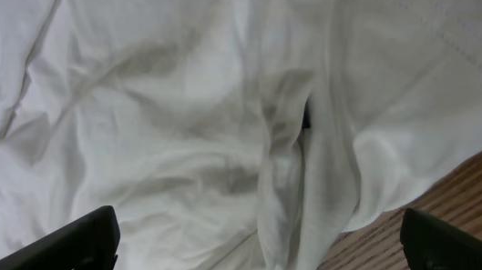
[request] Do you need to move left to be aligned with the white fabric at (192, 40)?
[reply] yes
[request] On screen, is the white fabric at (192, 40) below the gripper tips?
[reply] No.
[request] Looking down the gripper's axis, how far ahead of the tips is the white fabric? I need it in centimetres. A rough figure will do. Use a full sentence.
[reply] In the gripper's forward direction, the gap from the tips to the white fabric measures 7 centimetres.
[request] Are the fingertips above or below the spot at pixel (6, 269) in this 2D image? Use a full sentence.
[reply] The fingertips appear above the spot at pixel (6, 269) in the 2D image.
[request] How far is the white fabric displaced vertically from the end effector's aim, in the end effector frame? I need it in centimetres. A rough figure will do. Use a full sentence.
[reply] Seen from the wrist camera, the white fabric sits off the gripper axis vertically, at 4 centimetres up.
